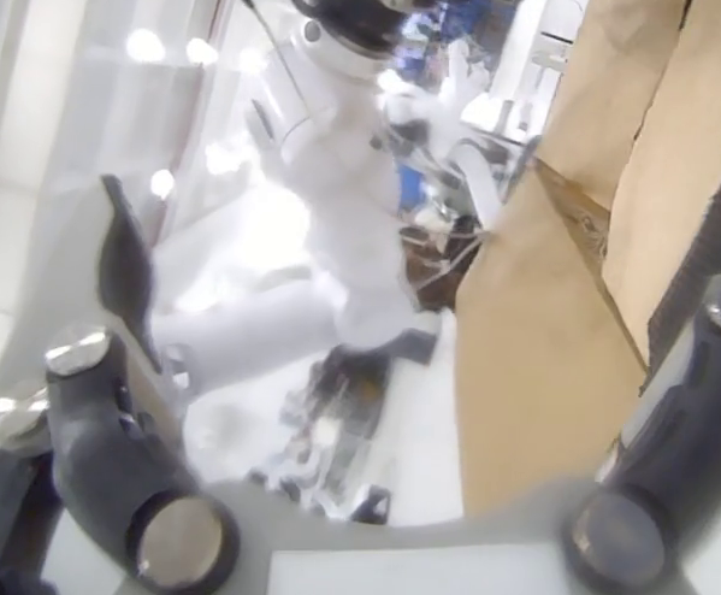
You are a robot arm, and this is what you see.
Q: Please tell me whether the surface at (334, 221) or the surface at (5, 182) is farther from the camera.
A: The surface at (5, 182).
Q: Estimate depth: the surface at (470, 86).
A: 2.69 m.
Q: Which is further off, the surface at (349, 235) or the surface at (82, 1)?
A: The surface at (82, 1).
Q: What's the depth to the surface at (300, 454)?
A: 6.17 m.
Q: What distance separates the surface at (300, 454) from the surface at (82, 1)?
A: 4.60 m.
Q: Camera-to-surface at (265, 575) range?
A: 0.07 m.
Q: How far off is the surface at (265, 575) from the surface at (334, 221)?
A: 0.43 m.
